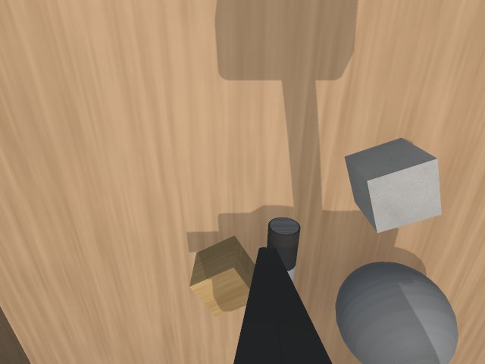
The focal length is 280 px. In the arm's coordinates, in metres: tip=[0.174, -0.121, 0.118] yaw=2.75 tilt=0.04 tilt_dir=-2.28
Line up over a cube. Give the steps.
Cube: pixel (223, 276)
Where the gripper would land: (260, 202)
Gap right in the picture ≈ -0.025 m
Gap up in the picture ≈ -0.033 m
Picture right, in the arm's axes = (cos(yaw), sin(yaw)) = (cos(2.75), sin(2.75)) = (-0.924, 0.382)
Picture up, in the arm's axes = (-sin(yaw), cos(yaw)) = (-0.382, -0.924)
Move = gap right × picture right + gap up × picture up = -0.025 × (-0.924, 0.382) + (-0.033) × (-0.382, -0.924) = (0.036, 0.021) m
New position = tip + move = (0.174, -0.121) + (0.036, 0.021) = (0.210, -0.100) m
Distance to move = √(0.036² + 0.021²) = 0.042 m
Lined up before the move (within 0.02 m)? 0.042 ≥ 0.02, so no
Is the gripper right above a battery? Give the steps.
Battery: pixel (285, 241)
Where the gripper would land: (260, 202)
Gap right in the picture ≈ 0.014 m
Gap up in the picture ≈ -0.016 m
Picture right, in the arm's axes = (cos(yaw), sin(yaw)) = (cos(2.75), sin(2.75)) = (-0.924, 0.382)
Picture up, in the arm's axes = (-sin(yaw), cos(yaw)) = (-0.382, -0.924)
Move = gap right × picture right + gap up × picture up = 0.014 × (-0.924, 0.382) + (-0.016) × (-0.382, -0.924) = (-0.007, 0.020) m
New position = tip + move = (0.174, -0.121) + (-0.007, 0.020) = (0.167, -0.101) m
Distance to move = √((-0.007)² + 0.020²) = 0.021 m
Lined up (within 0.02 m)? 0.021 ≥ 0.02, so no
